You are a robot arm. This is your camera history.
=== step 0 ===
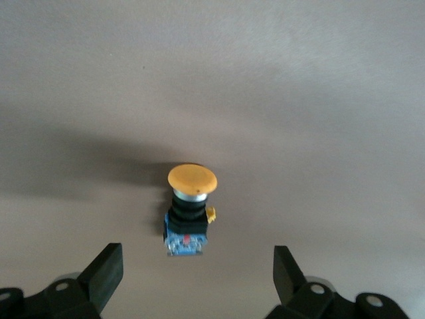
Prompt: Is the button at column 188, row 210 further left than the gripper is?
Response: yes

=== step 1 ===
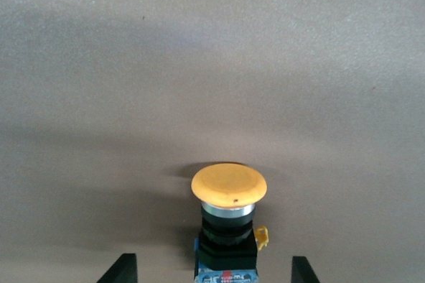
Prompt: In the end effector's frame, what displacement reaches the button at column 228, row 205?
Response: right: 0.9cm, up: 4.9cm, back: 3.5cm

